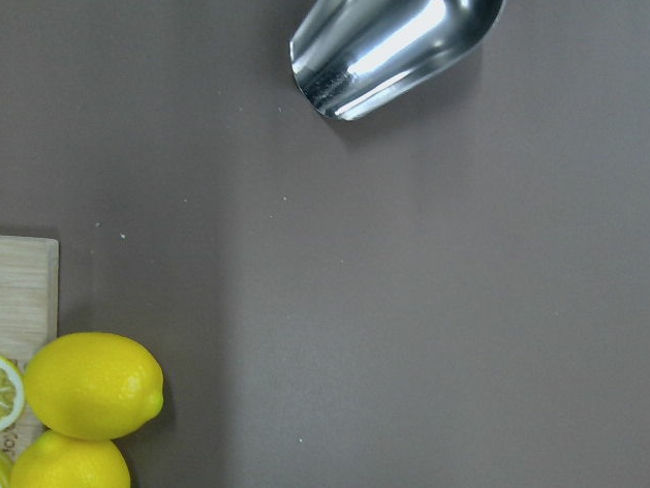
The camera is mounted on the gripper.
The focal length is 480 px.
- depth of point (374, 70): 317 millimetres.
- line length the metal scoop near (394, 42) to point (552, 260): 193 millimetres.
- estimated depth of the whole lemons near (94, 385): 294 millimetres.
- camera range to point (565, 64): 341 millimetres.
